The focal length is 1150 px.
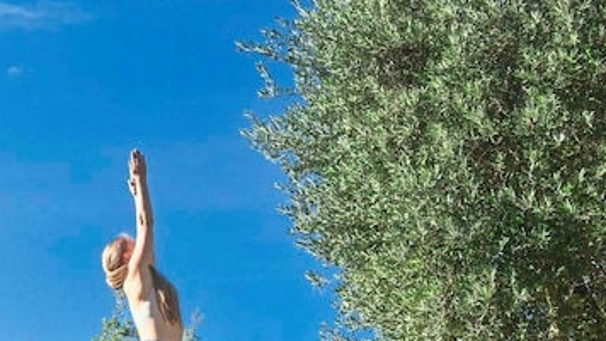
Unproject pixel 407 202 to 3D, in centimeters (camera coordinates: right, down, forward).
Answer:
(147, 44, 1646)

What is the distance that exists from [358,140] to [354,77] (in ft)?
4.24

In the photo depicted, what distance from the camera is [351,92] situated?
60.1 ft

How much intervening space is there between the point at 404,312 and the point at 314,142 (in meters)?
3.40

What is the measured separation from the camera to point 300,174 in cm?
1982

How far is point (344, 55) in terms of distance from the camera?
18.4 m

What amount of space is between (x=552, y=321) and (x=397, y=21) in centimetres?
506

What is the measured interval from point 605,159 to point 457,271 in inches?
101

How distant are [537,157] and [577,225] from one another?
1.13 m

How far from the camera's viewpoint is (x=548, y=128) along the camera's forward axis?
16.5 m

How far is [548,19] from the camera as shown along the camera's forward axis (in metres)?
17.0

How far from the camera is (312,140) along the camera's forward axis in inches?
770

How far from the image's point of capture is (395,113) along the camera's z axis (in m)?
17.2

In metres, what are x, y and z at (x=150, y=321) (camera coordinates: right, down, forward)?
(-1.93, 1.91, 14.51)

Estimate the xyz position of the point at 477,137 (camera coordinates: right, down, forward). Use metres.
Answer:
(2.47, -0.48, 16.68)

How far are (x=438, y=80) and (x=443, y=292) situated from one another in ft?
9.89

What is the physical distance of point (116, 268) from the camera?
50.0ft

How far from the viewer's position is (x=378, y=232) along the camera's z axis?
59.6 ft
